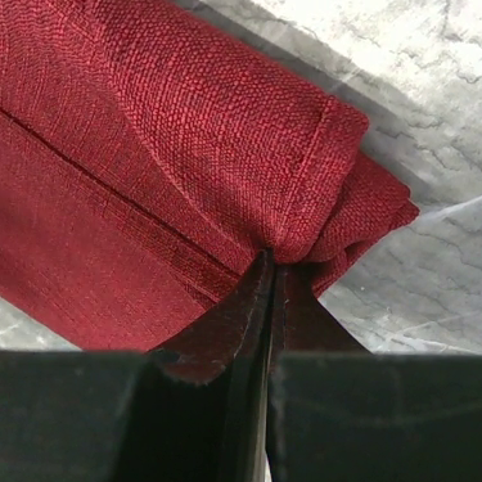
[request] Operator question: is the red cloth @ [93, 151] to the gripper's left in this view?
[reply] Yes.
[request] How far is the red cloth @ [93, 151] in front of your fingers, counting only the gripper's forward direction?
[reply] About 2.7 cm.
